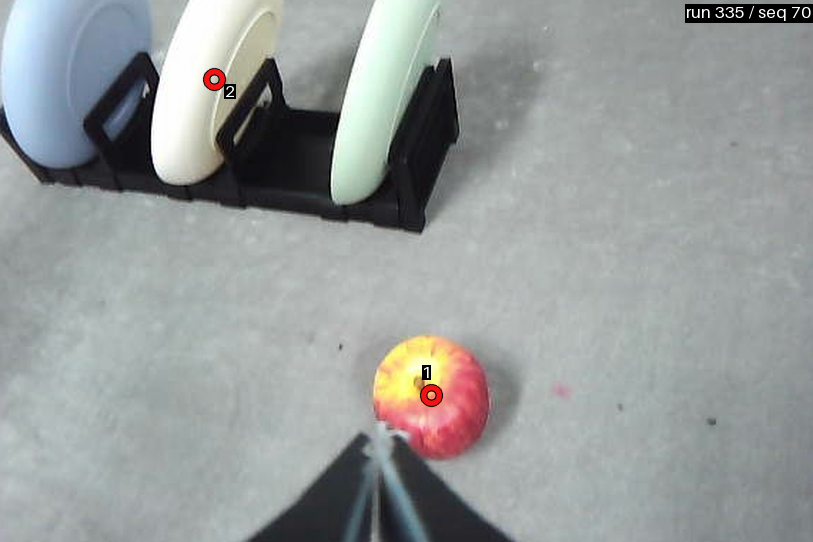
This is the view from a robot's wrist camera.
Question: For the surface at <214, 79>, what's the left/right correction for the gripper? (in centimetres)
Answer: 11.7cm left

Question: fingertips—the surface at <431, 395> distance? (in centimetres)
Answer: approx. 24.0cm

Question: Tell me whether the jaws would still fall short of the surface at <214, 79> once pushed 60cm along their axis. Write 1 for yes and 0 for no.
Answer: 0

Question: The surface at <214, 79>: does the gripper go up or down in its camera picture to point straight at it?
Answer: up

